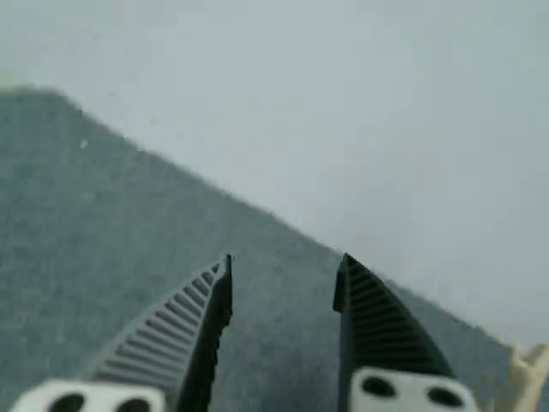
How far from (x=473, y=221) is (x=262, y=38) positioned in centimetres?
29.6

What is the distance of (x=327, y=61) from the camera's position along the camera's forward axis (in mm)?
381

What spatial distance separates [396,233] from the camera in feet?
1.541

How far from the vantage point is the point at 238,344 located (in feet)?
1.208

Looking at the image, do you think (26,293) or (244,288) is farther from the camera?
(244,288)

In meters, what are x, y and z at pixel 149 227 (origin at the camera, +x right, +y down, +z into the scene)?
(-0.137, 0.022, 0.428)

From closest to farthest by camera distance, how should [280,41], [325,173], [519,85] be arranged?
[519,85], [280,41], [325,173]

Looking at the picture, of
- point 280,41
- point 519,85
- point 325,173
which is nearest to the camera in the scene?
point 519,85

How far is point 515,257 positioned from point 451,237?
0.221ft

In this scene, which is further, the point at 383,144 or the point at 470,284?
the point at 470,284

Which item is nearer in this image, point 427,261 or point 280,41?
point 280,41

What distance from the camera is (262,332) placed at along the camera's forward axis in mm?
384

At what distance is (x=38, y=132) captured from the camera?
47.4 centimetres

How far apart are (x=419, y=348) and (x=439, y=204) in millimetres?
373

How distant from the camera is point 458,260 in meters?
0.461

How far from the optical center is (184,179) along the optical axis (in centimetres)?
49.5

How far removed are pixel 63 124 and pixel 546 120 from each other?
1.739ft

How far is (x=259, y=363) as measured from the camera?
36.3 centimetres

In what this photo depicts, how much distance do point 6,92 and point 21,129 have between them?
0.281 ft

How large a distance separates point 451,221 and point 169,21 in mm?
375

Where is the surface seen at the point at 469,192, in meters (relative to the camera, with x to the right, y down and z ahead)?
(0.202, -0.015, 0.401)

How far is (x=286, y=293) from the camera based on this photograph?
16.70 inches

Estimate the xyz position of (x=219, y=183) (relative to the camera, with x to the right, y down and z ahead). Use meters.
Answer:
(-0.072, -0.032, 0.510)
